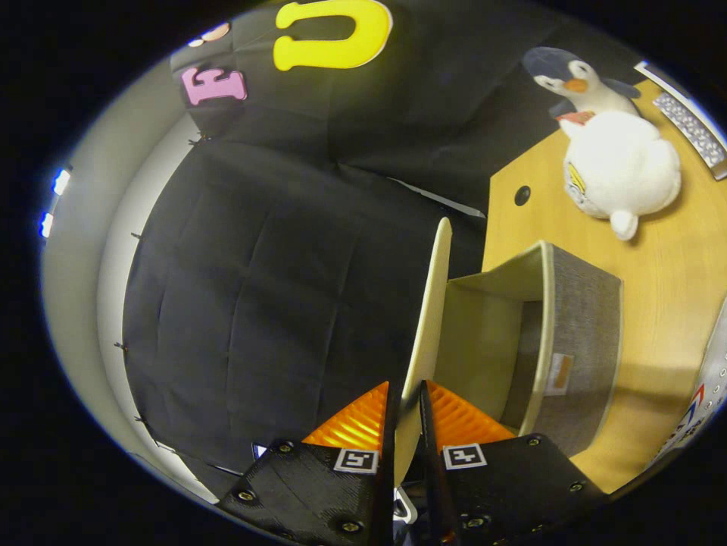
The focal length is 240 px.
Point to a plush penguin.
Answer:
(613, 152)

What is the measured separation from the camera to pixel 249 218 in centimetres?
80.2

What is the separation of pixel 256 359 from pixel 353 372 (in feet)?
1.148

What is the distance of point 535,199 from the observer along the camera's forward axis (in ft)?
1.602

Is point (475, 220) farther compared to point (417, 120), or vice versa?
point (475, 220)

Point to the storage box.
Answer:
(578, 334)

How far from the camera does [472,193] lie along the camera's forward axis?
809mm

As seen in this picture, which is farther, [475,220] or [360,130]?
[475,220]

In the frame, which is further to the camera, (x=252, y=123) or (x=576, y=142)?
(x=252, y=123)

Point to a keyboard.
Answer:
[696, 129]

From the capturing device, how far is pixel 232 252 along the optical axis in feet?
2.552

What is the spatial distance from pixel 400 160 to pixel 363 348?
0.753 m

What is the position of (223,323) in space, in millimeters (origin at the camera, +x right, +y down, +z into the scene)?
(-502, 196, 740)

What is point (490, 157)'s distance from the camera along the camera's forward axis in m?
0.579

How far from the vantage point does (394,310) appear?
0.861 meters

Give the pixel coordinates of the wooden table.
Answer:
[685,266]

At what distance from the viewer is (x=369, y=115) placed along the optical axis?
1.794 feet

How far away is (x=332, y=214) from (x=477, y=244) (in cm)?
61.0

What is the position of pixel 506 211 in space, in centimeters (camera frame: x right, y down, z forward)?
(42.1, -21.6, 62.2)

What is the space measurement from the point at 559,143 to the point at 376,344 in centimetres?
92.4

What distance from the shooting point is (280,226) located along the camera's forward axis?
82.6 cm
